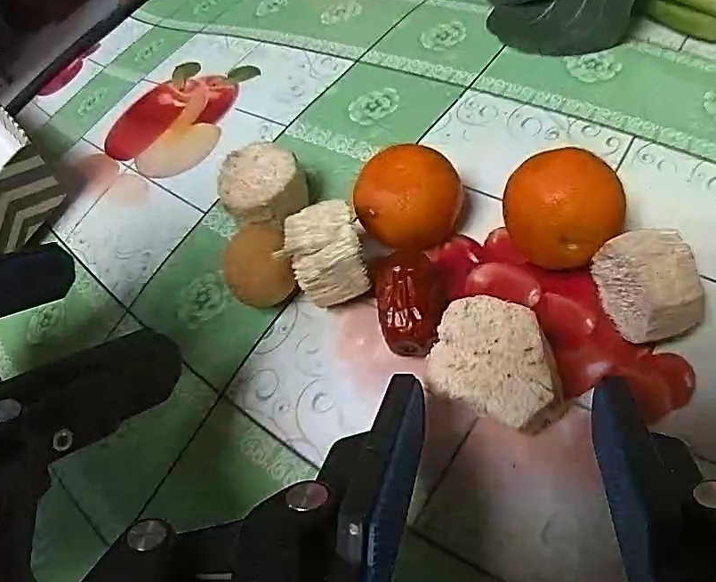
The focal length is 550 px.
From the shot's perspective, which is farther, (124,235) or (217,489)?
(124,235)

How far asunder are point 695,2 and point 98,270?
0.872ft

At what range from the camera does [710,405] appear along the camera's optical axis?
111mm

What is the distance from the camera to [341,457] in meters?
0.097

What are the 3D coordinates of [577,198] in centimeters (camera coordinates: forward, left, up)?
(12.2, -5.2, 2.2)

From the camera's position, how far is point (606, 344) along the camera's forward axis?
12.9cm

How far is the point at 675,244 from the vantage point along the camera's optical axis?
11.1cm

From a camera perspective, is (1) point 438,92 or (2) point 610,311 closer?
(2) point 610,311

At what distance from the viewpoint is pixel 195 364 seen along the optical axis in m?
0.166

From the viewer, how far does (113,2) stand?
2725mm

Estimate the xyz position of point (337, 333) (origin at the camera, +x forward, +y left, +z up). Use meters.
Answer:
(0.156, 0.006, -0.012)

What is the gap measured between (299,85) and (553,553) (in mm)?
207

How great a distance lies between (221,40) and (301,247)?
0.659 feet

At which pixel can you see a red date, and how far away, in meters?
[407, 302], 0.136 meters

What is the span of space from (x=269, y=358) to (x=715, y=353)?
12.3cm

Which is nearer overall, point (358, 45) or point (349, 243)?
point (349, 243)

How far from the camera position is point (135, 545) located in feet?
0.243

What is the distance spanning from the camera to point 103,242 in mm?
214

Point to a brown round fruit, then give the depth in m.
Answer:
(258, 262), 0.155 m
